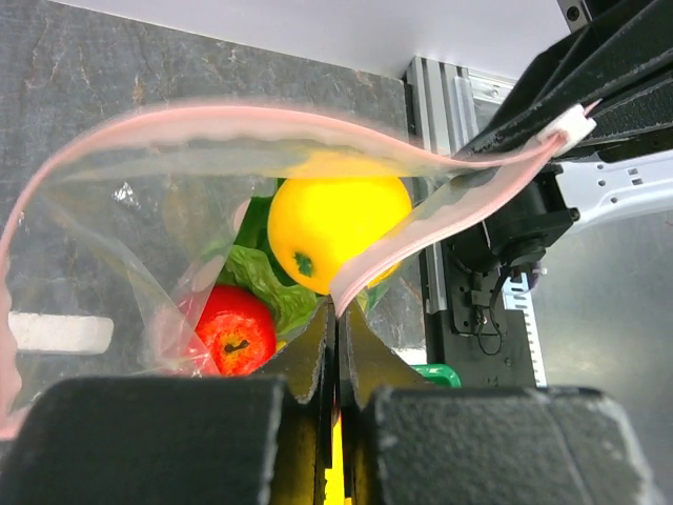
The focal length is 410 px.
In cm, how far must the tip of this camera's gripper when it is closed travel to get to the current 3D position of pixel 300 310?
13.8

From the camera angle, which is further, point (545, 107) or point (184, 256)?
point (184, 256)

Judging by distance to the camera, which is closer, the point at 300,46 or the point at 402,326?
the point at 402,326

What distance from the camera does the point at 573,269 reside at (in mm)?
543

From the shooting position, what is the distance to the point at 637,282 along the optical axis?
0.568 m

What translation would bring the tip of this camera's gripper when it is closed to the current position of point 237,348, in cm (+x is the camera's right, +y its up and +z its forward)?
(-6.7, -4.3, 12.0)

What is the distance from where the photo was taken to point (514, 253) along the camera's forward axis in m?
0.381

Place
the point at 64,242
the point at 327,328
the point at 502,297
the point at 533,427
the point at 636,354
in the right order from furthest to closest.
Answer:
1. the point at 636,354
2. the point at 502,297
3. the point at 64,242
4. the point at 327,328
5. the point at 533,427

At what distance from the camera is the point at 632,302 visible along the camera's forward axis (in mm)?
552

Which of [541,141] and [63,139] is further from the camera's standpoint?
[63,139]

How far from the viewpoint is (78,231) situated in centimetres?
38.9

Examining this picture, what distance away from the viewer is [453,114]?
1.913 ft

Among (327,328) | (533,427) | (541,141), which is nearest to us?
(533,427)

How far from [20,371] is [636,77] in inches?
17.50

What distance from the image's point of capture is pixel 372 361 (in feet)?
0.290

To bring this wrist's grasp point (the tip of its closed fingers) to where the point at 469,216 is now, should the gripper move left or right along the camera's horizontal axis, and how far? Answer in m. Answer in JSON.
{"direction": "right", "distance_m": 0.043}

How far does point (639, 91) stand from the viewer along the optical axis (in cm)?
13.0

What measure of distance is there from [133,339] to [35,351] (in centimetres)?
7.6

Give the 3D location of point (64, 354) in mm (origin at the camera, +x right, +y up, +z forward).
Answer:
(-238, -85, 348)

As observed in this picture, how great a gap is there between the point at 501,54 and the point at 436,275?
0.365 meters

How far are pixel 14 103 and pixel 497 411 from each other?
21.09 inches

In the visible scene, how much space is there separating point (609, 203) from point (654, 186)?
0.041 m

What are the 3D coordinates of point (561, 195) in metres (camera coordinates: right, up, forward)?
(0.198, 0.053, 0.371)

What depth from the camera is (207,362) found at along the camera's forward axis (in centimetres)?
27.0

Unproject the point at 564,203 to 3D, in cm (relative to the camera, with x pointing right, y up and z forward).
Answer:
(19.9, 4.5, 36.8)

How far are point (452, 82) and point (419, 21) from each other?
101mm

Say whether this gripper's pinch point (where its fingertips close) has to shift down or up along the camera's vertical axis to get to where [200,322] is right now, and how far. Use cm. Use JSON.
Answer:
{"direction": "down", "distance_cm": 2.7}
